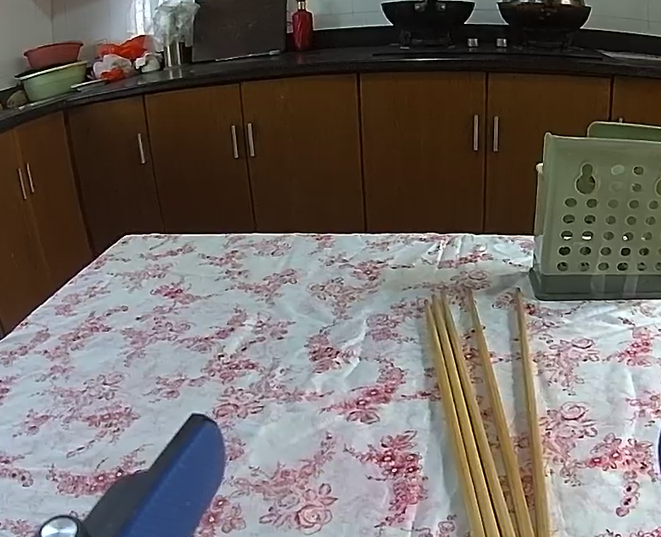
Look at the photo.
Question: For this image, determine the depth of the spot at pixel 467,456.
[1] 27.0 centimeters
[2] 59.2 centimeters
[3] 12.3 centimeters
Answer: 1

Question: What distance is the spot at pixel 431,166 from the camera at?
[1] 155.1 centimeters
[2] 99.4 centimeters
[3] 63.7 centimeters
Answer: 1

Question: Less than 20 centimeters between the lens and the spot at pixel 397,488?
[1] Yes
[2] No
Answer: 2

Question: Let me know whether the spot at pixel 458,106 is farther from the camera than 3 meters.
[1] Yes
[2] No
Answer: 2

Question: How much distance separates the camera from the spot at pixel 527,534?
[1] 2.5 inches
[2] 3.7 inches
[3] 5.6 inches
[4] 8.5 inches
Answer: 4

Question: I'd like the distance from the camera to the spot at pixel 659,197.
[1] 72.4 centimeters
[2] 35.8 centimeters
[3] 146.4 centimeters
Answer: 2

